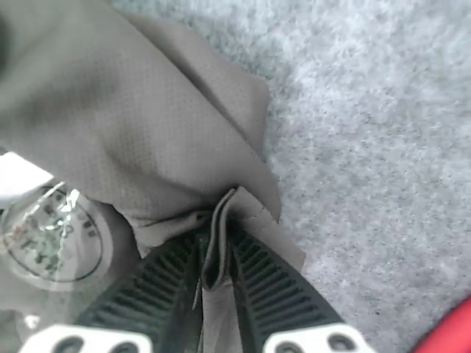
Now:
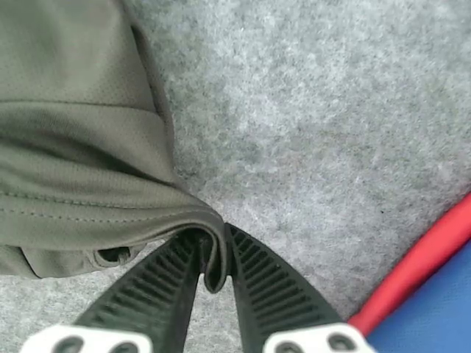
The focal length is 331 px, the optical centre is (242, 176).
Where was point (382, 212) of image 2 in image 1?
[377, 313]
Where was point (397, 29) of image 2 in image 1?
[374, 118]
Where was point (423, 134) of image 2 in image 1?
[418, 229]
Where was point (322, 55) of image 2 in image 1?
[286, 154]
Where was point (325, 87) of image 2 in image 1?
[294, 187]
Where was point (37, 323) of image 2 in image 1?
out of view
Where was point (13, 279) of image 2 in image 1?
out of view
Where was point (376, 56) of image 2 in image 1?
[352, 150]
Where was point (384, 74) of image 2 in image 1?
[364, 169]
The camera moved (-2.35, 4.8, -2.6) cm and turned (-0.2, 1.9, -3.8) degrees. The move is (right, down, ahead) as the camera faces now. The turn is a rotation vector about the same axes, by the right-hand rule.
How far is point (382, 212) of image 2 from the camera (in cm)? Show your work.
Match in image 1: (377, 313)
Lens distortion: small
Without the rotation = (377, 313) rotated by (0.2, -1.9, 3.8) degrees = (355, 318)
Parallax in y = 318 - 212 = 106 px
Pixels from centre = 318 - 176 = 142 px
Depth = (focal length * move down - pixels from centre * move ahead) / parallax = (331 * 4.8 - 142 * (-2.6)) / 106 = (1588.8 - (-369.2)) / 106 = 1958 / 106 = 18.5 cm
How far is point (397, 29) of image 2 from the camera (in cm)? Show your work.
Match in image 1: (374, 118)
Lens distortion: small
Without the rotation = (374, 118) rotated by (0.2, -1.9, 3.8) degrees = (365, 126)
Parallax in y = 126 - 29 = 97 px
Pixels from centre = 126 - 176 = -50 px
Depth = (focal length * move down - pixels from centre * move ahead) / parallax = (331 * 4.8 - (-50) * (-2.6)) / 97 = (1588.8 - 130) / 97 = 1458.8 / 97 = 15.0 cm
